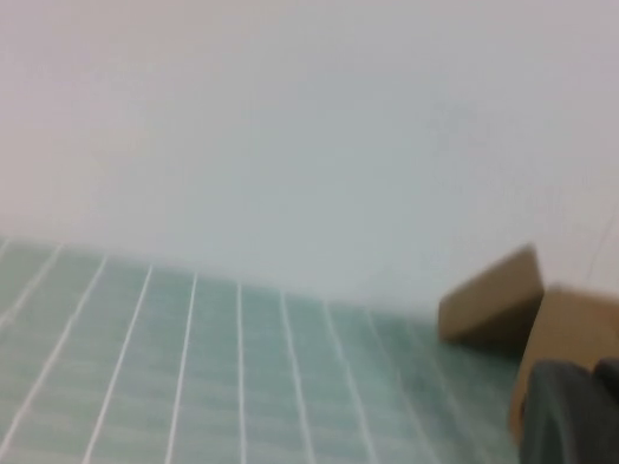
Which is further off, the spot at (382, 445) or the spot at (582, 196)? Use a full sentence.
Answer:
Of the spot at (382, 445) and the spot at (582, 196), the more remote from the camera is the spot at (582, 196).
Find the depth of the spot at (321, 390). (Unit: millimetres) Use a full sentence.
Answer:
Relative to the camera, the spot at (321, 390) sits at a depth of 562 mm.
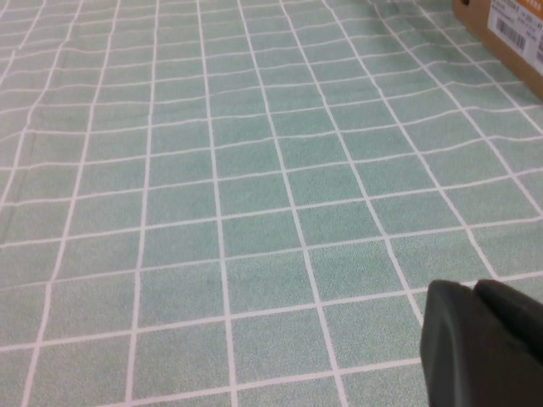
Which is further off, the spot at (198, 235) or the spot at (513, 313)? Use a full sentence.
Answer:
Of the spot at (198, 235) and the spot at (513, 313), the more remote from the camera is the spot at (198, 235).
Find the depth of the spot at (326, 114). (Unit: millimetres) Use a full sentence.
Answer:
Relative to the camera, the spot at (326, 114) sits at a depth of 398 mm.
